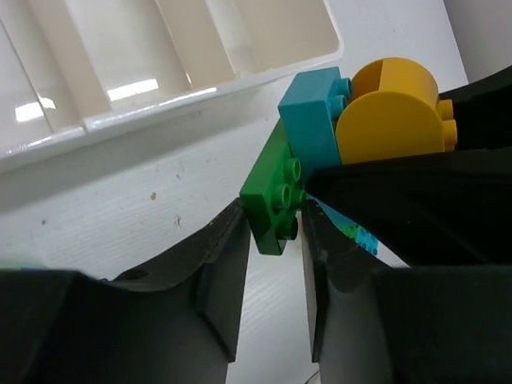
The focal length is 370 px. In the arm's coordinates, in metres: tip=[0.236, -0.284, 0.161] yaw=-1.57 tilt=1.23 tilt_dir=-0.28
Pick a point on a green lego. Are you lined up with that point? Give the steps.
Green lego: at (273, 193)
Where the gripper would land if lowered vertically: (280, 206)
Offset right in the picture ≈ -0.012 m
Offset up in the picture ≈ 0.003 m
Picture right, in the arm's axes = (cos(yaw), sin(yaw)) = (cos(-1.57), sin(-1.57)) = (0.001, -1.000)
Picture up, in the arm's axes = (-sin(yaw), cos(yaw)) = (1.000, 0.001)
Move = offset right * picture right + offset up * picture up = -0.012 * (0.001, -1.000) + 0.003 * (1.000, 0.001) = (0.003, 0.012) m
Goal = tip + move = (0.236, -0.284) + (0.003, 0.012) = (0.239, -0.272) m
Length of the move = sqrt(0.003^2 + 0.012^2) = 0.012 m
Lined up (within 0.02 m)? 0.012 < 0.02, so yes
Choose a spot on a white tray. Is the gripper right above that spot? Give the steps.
White tray: at (119, 28)
Where the gripper would land if lowered vertically: (280, 206)
Offset right in the picture ≈ -0.043 m
Offset up in the picture ≈ 0.147 m
Picture right, in the arm's axes = (cos(yaw), sin(yaw)) = (cos(-1.57), sin(-1.57)) = (0.001, -1.000)
Picture up, in the arm's axes = (-sin(yaw), cos(yaw)) = (1.000, 0.001)
Move = offset right * picture right + offset up * picture up = -0.043 * (0.001, -1.000) + 0.147 * (1.000, 0.001) = (0.147, 0.043) m
Goal = tip + move = (0.236, -0.284) + (0.147, 0.043) = (0.383, -0.241) m
Length of the move = sqrt(0.147^2 + 0.043^2) = 0.153 m
Lined up (within 0.02 m)? 0.153 >= 0.02, so no
